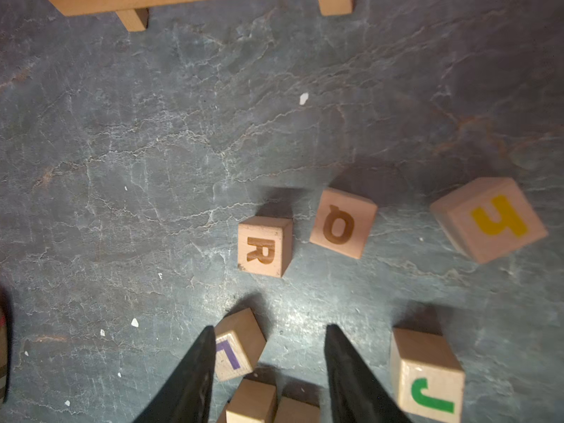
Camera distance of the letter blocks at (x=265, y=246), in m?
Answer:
around 0.15m
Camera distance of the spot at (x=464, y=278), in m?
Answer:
around 0.15m
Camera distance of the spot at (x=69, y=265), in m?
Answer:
around 0.24m
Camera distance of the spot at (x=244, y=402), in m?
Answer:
around 0.18m
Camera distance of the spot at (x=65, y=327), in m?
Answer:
around 0.25m
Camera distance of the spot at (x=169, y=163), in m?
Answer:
around 0.19m
